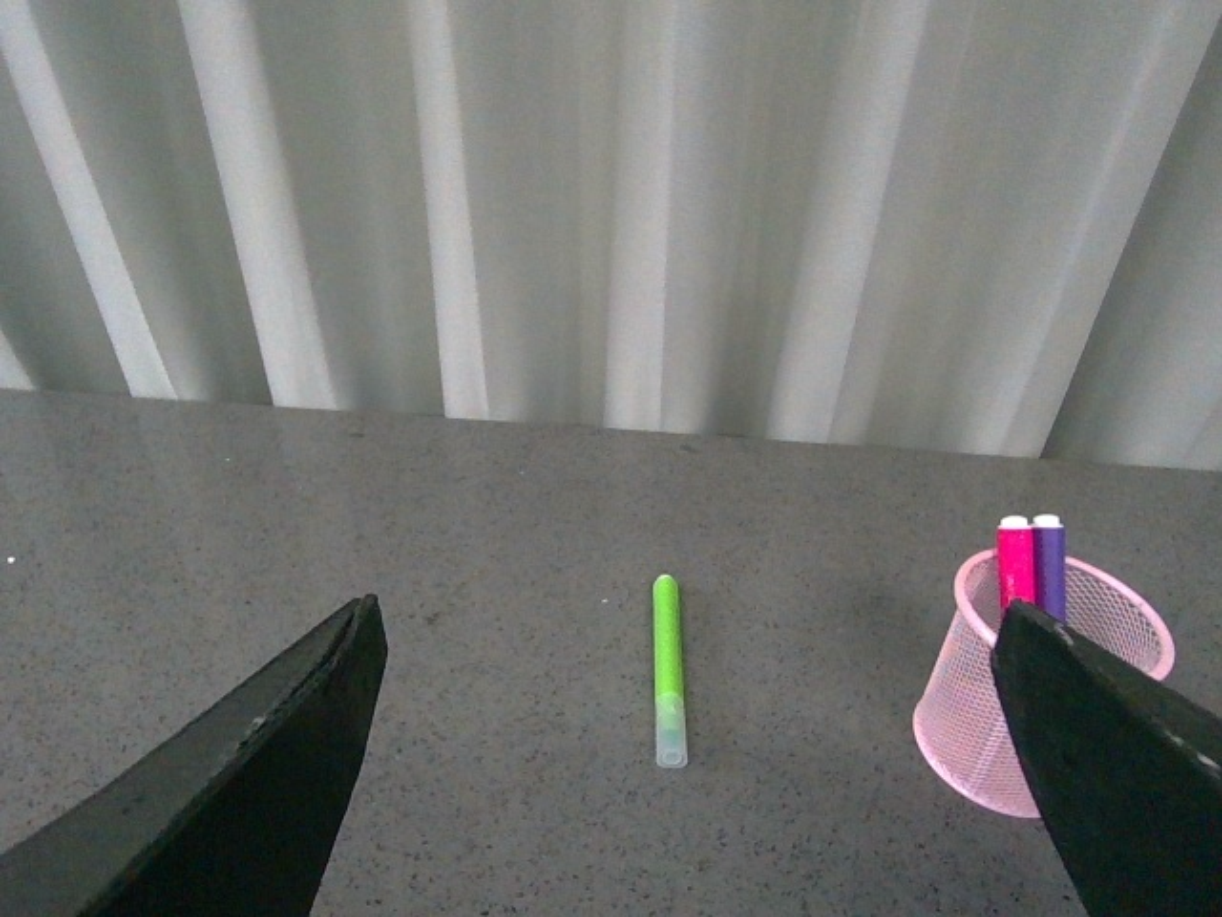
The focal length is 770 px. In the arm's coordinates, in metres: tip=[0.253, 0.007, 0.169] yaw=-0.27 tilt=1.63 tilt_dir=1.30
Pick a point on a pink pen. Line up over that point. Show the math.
Pink pen: pixel (1016, 543)
Where the gripper would land: below the image
Offset right in the image ≈ 0.178 m
Offset up in the image ≈ 0.208 m
Image right, in the arm's axes = (cos(yaw), sin(yaw)) = (cos(-0.27), sin(-0.27)) = (0.964, -0.267)
Image up, in the arm's axes = (-sin(yaw), cos(yaw)) = (0.267, 0.964)
Move = offset right * image right + offset up * image up = 0.178 * (0.964, -0.267) + 0.208 * (0.267, 0.964) = (0.227, 0.153) m
Target = tip + move = (0.253, 0.007) + (0.227, 0.153) = (0.480, 0.160) m
Distance to move = sqrt(0.227^2 + 0.153^2) = 0.274 m
Lined up already (within 0.02 m)? 0.274 >= 0.02, so no
